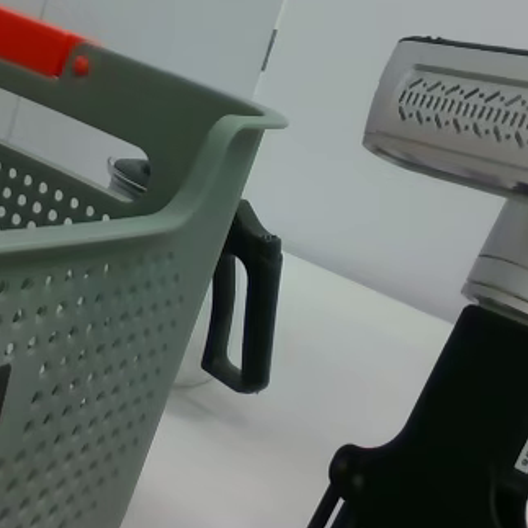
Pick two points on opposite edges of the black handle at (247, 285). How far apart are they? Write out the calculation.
Actual span ≈ 9.9 cm
Endpoints: (232, 390), (257, 220)
Span in pixels = √((257 - 232)² + (390 - 220)²) = 172 px
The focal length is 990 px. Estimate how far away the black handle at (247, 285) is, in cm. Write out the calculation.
Distance = focal length · actual span / span in pixels = 990 · 9.9 / 172 = 57.0 cm
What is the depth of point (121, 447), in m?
0.38
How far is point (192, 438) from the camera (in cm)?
54.2
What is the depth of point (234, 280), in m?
0.58
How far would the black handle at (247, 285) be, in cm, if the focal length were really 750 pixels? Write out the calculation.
Distance = focal length · actual span / span in pixels = 750 · 9.9 / 172 = 43.2 cm
